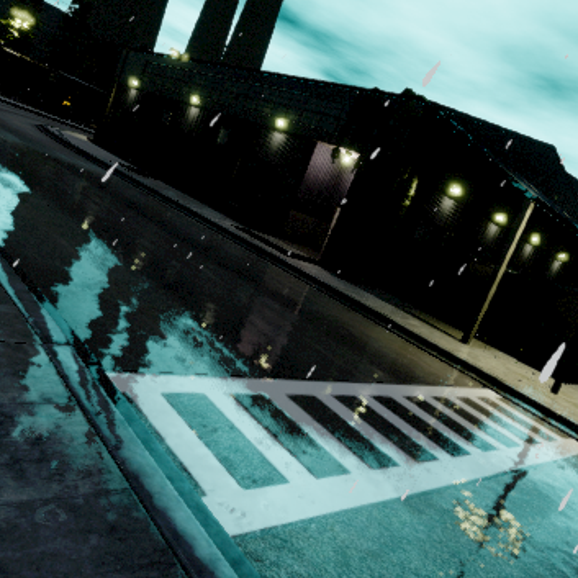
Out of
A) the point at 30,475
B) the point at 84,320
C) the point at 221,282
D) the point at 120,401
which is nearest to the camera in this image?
the point at 30,475

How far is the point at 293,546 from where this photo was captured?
15.2 ft

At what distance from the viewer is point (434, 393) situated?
36.6ft

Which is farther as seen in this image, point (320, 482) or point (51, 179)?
point (51, 179)

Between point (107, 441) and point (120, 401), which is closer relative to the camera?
point (107, 441)

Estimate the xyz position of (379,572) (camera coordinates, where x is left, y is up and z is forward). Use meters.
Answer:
(-0.82, -2.55, 4.71)

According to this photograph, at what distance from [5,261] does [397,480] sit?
6376mm

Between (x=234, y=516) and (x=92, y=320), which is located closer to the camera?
(x=234, y=516)

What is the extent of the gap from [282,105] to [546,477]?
22.8 meters

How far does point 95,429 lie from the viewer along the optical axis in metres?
4.76

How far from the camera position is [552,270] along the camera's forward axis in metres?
34.3

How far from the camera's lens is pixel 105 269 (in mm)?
10737

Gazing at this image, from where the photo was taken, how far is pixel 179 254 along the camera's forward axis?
15.0 meters

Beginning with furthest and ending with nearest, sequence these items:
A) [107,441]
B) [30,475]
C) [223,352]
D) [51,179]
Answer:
1. [51,179]
2. [223,352]
3. [107,441]
4. [30,475]

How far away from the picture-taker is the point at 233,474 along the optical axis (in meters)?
5.39

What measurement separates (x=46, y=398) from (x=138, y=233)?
11223 millimetres

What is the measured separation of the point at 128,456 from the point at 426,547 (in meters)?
3.15

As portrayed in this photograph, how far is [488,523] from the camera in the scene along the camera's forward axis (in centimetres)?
637

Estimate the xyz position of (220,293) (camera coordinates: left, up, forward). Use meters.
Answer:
(1.56, -0.11, 12.39)

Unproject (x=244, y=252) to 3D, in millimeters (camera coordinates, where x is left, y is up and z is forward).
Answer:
(1613, 1366, 20062)

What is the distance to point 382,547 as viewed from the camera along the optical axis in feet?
16.7

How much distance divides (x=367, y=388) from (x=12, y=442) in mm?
6610

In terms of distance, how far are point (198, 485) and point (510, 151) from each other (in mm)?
25455
